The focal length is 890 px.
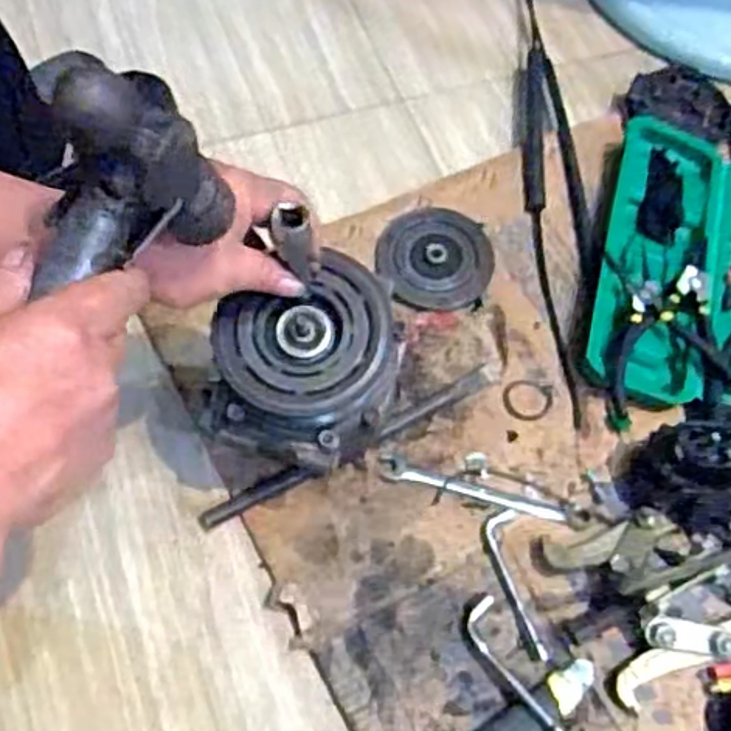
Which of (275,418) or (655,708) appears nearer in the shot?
(275,418)

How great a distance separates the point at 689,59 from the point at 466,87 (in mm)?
263

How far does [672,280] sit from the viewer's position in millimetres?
812

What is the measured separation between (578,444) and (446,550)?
0.503 ft

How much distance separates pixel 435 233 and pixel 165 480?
0.334m

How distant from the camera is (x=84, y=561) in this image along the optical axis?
69.1 centimetres

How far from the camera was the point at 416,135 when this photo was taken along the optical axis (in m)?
0.931

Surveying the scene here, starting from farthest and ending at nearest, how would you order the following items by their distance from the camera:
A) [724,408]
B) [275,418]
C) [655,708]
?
[724,408] > [655,708] > [275,418]

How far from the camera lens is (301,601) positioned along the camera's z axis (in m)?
0.670

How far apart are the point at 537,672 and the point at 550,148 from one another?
534 millimetres

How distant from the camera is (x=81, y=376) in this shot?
340mm

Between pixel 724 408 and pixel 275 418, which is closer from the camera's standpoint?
pixel 275 418

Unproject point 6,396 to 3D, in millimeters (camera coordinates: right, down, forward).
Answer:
(-128, 11, 322)

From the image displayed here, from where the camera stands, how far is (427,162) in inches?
35.98

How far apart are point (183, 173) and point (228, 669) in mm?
408

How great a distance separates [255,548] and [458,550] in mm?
160

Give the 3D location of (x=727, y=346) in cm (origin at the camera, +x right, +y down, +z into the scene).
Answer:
(32.0, -1.6, 79.0)

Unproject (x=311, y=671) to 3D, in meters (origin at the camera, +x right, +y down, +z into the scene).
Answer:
(-0.040, 0.227, 0.654)

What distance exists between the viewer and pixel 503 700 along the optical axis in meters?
0.641

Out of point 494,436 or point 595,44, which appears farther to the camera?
point 595,44

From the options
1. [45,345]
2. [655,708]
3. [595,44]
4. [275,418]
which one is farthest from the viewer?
[595,44]

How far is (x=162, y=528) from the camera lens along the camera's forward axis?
701mm

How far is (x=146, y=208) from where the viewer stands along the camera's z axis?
0.388m
